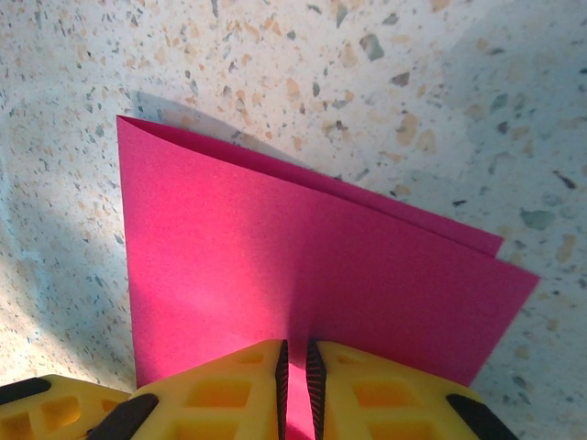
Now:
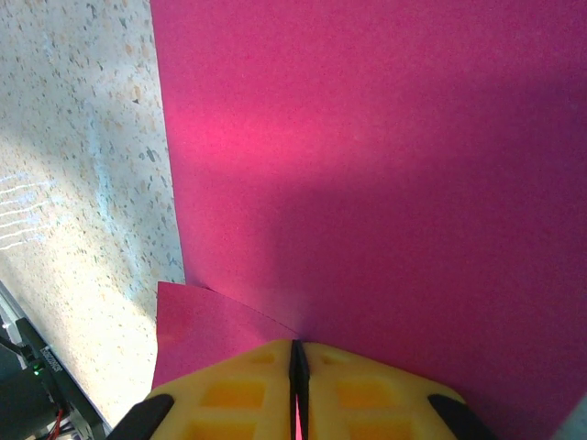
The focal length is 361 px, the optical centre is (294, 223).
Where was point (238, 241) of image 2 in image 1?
[177, 360]
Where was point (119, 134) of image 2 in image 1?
[66, 256]
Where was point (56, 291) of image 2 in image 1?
out of view
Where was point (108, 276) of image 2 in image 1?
[43, 356]
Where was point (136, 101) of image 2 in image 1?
[86, 240]
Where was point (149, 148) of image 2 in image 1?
[97, 276]
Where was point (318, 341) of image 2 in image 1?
on the gripper
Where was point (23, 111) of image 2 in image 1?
out of view
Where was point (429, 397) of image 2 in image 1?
on the gripper
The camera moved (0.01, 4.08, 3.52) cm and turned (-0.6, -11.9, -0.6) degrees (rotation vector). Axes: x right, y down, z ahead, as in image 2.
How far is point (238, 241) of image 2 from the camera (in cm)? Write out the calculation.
In image 1: (177, 360)
Lens distortion: small
With the camera's turn undone = (177, 360) rotated by (0.6, 11.9, 0.6) degrees = (255, 349)
Shift in y = 349 − 241 = 108 px
Pixels from centre = 349 − 223 = 126 px
Depth = (focal length × move down − pixels from centre × move ahead) / shift = (361 × 4.08 − 126 × 3.52) / 108 = (1472.88 − 443.52) / 108 = 1029.36 / 108 = 9.5 cm
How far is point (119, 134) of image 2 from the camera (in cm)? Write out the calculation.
In image 1: (66, 256)
Lens distortion: small
With the camera's turn undone = (66, 256) rotated by (0.6, 11.9, 0.6) degrees = (160, 247)
Shift in y = 247 − 134 = 113 px
Pixels from centre = 247 − 223 = 24 px
Depth = (focal length × move down − pixels from centre × move ahead) / shift = (361 × 4.08 − 24 × 3.52) / 113 = (1472.88 − 84.48) / 113 = 1388.4 / 113 = 12.3 cm
